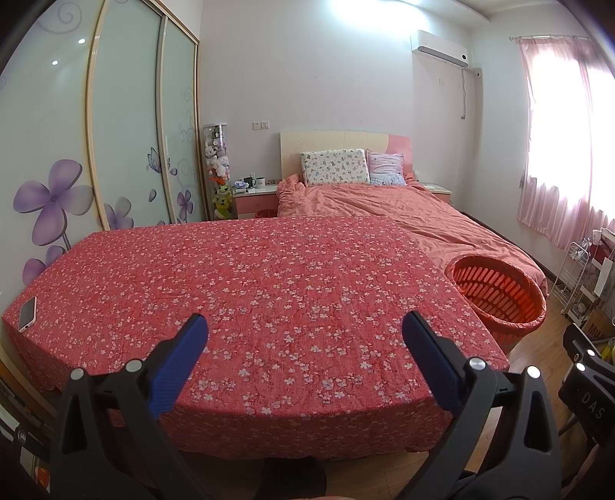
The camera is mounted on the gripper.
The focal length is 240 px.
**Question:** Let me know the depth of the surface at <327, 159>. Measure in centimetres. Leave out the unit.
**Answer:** 213.9

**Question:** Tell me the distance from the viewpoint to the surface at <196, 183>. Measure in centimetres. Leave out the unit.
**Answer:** 213.2

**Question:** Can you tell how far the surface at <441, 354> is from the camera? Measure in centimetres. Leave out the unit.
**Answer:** 7.3

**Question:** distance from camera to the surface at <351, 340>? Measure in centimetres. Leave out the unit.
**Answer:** 28.7

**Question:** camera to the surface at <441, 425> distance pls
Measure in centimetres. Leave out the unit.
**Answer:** 25.6

